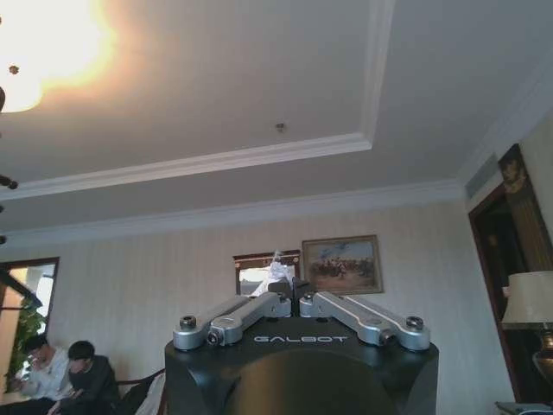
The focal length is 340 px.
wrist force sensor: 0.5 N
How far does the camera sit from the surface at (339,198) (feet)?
roughly 12.6 feet
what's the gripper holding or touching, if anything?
there's a crumpled, whitish see-through thing by the fingertips, but it's not clear if the gripper is actually holding it.
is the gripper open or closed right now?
it looks closed or nearly closed, with the fingers coming together in the middle.
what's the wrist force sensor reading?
0.5 N
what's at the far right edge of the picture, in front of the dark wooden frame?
a table lamp with a cream shade
